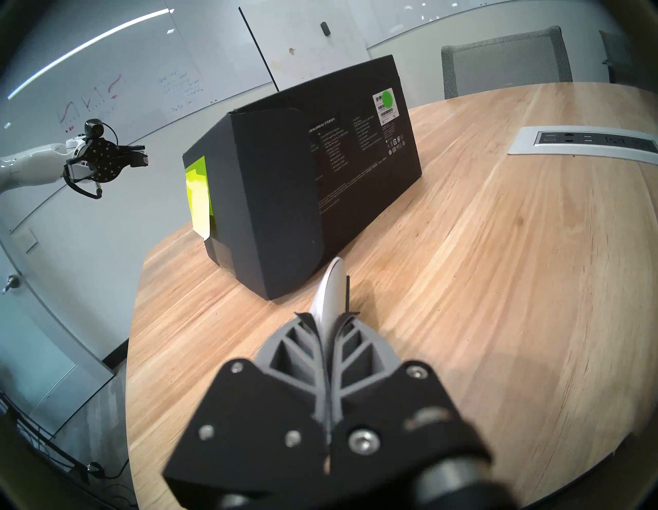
Guess how far point (429,72) is from the lens. Answer in a sentence. Point (429,72) has a depth from the camera of 2193 mm.
Guess how far point (265,361) is from the lens. Answer in a sentence. Point (265,361) has a depth from the camera of 84 mm.
Guess how far point (219,182) is from the lens. Answer in a sentence. Point (219,182) has a depth from the camera of 222 mm.
